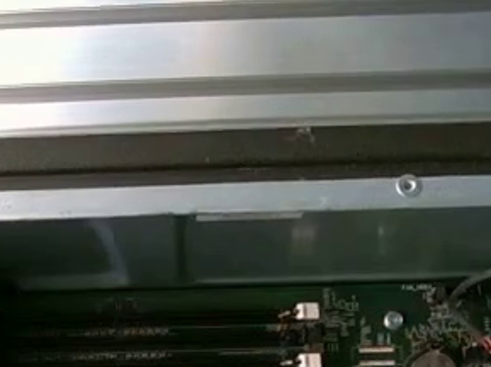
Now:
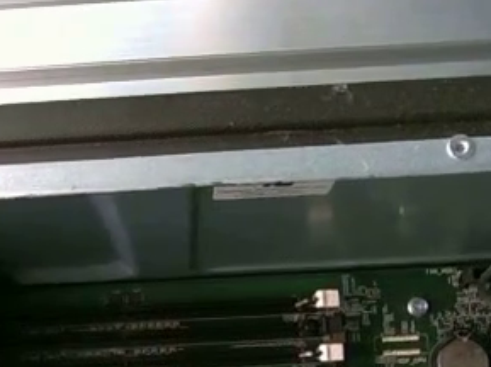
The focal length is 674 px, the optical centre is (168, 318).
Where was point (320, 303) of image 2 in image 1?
[300, 315]
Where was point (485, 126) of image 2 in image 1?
[430, 167]
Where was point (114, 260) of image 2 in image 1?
[109, 271]
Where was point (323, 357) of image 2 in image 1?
[302, 366]
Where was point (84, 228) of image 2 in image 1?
[79, 243]
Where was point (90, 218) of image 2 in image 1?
[85, 235]
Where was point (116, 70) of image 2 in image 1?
[116, 89]
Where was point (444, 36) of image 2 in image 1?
[427, 64]
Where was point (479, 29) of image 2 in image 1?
[461, 59]
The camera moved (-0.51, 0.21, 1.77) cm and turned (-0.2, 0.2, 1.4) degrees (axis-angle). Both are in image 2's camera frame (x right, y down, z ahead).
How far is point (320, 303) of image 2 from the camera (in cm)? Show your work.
Match in image 1: (300, 315)
Lens distortion: small
Corrected for the turn = (300, 315) rotated by (0.2, -0.2, -1.4) degrees = (297, 309)
Parallax in x = 297 - 320 = -23 px
Pixels from centre = 297 - 168 = 129 px
Depth = (focal length · move right - pixels from centre · move ahead) / parallax = (674 · (-0.51) - 129 · 1.77) / (-23) = (-343.74 - 228.33) / (-23) = -572.07 / (-23) = 24.9 cm
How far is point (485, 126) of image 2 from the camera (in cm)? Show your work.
Match in image 1: (430, 167)
Lens distortion: small
Corrected for the turn = (430, 167) rotated by (0.2, -0.2, -1.4) degrees = (424, 158)
Parallax in x = 424 - 485 = -61 px
Pixels from centre = 424 - 168 = 256 px
Depth = (focal length · move right - pixels from centre · move ahead) / parallax = (674 · (-0.51) - 256 · 1.77) / (-61) = (-343.74 - 453.12) / (-61) = -796.86 / (-61) = 13.1 cm
